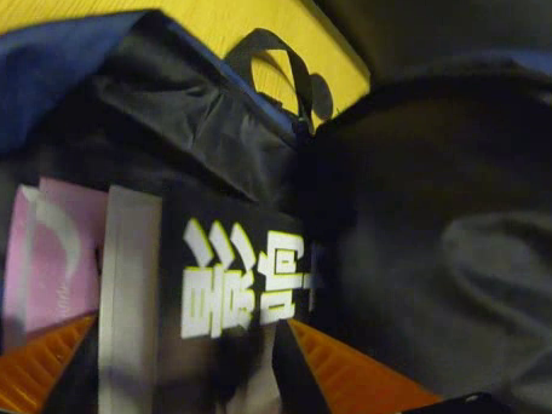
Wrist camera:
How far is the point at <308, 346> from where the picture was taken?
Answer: 12.9 cm
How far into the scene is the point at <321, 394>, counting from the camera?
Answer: 9.3 cm
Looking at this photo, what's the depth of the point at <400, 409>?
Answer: 8.2 cm
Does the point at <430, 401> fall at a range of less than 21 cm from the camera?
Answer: Yes
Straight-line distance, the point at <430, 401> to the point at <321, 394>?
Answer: 3.0 cm
